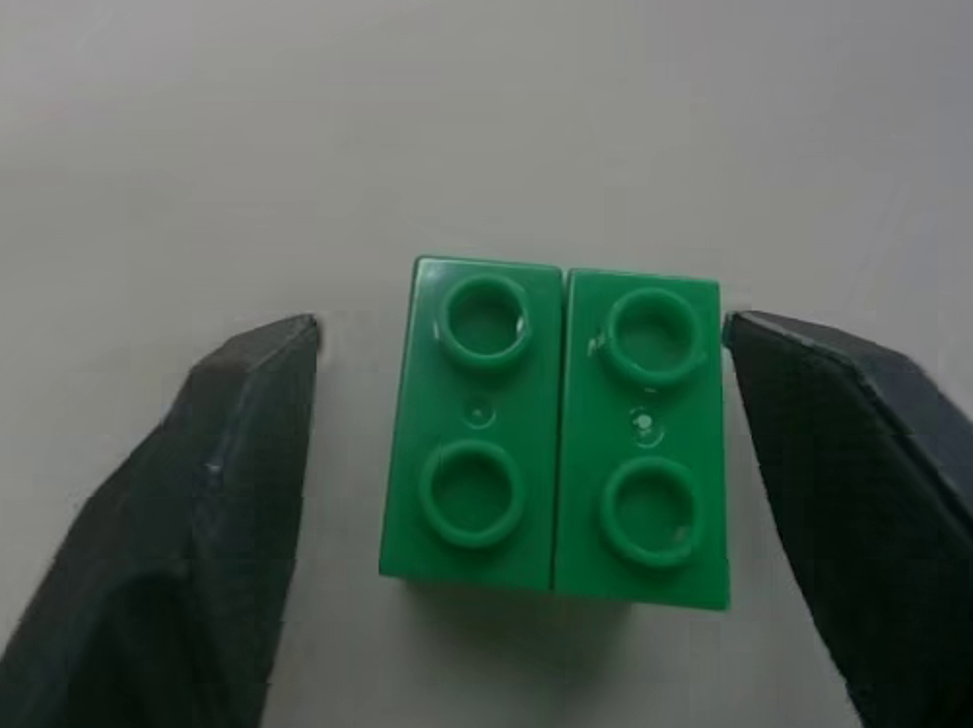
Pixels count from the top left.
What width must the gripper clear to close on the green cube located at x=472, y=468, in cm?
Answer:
2
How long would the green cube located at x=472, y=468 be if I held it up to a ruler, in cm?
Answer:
4
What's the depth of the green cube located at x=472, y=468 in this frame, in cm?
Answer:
8
